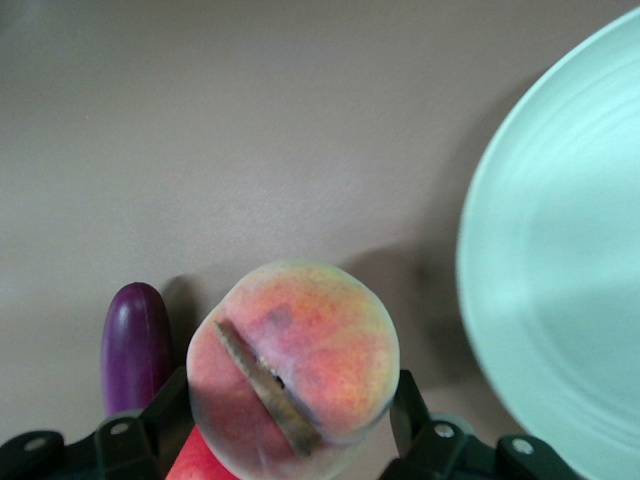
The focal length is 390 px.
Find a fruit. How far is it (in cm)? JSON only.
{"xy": [312, 325], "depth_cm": 12.2}
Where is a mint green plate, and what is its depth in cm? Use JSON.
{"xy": [550, 244], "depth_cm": 19.3}
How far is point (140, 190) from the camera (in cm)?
25.4
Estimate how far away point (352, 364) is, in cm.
11.9
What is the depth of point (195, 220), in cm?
24.6
